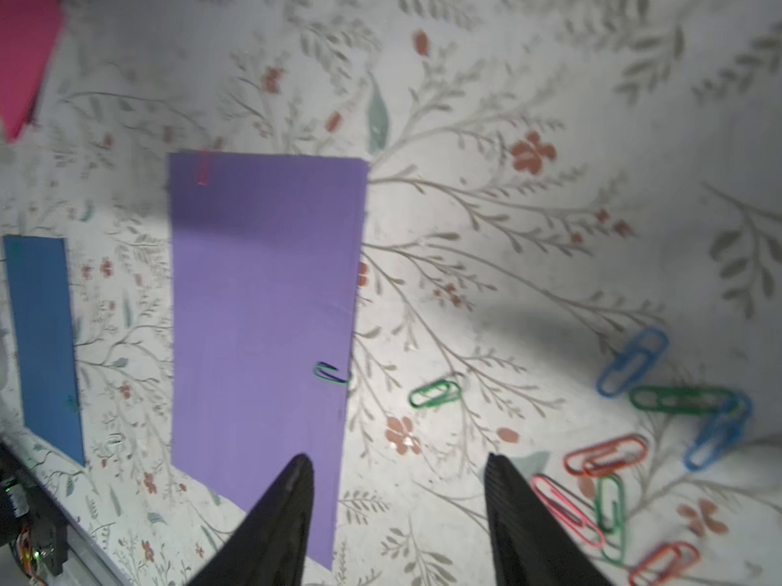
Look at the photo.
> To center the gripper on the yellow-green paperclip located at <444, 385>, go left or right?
Right
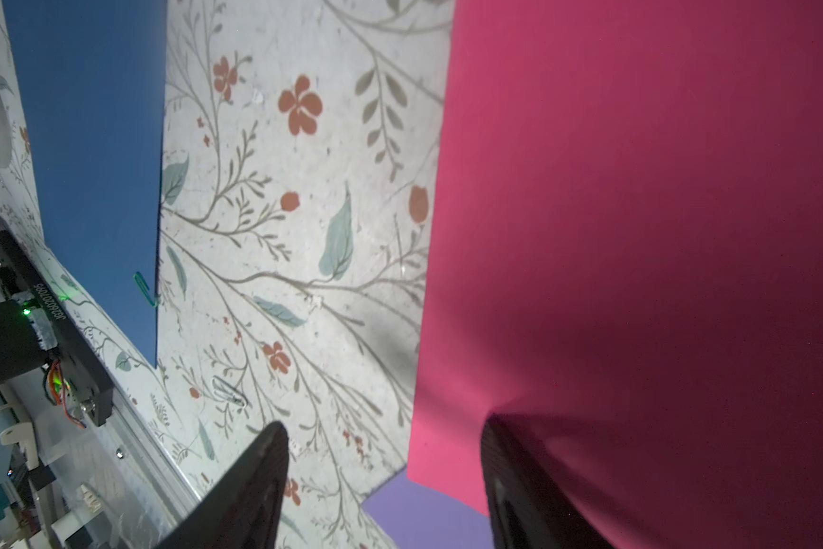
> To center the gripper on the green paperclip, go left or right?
Left
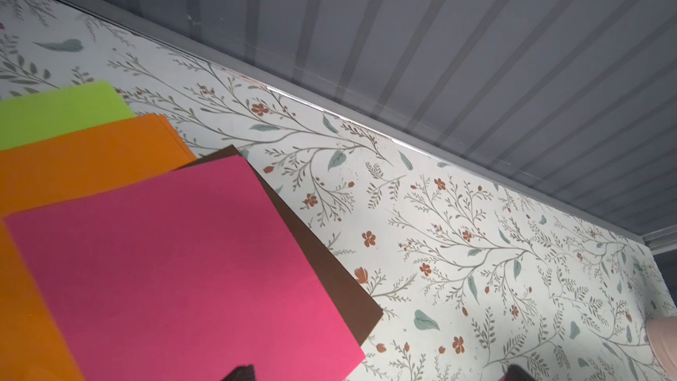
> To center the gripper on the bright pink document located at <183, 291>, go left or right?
Left
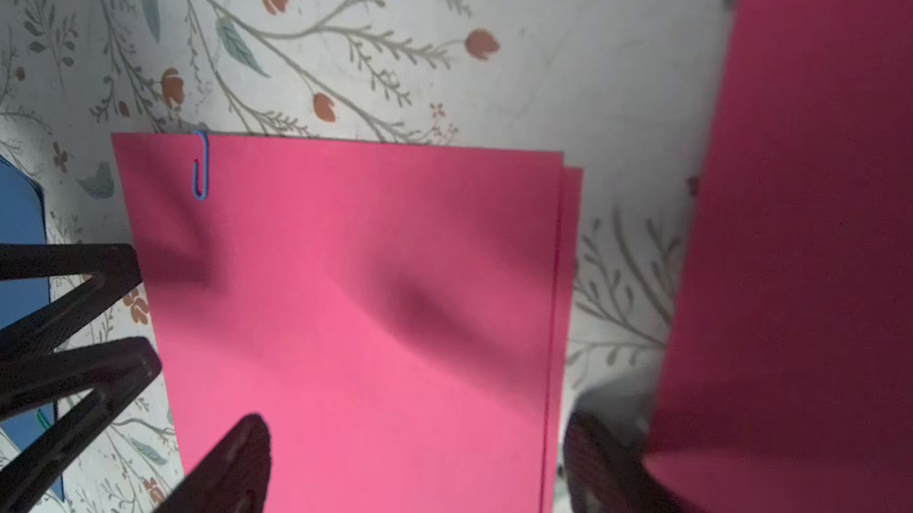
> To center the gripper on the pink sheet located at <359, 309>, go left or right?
Left
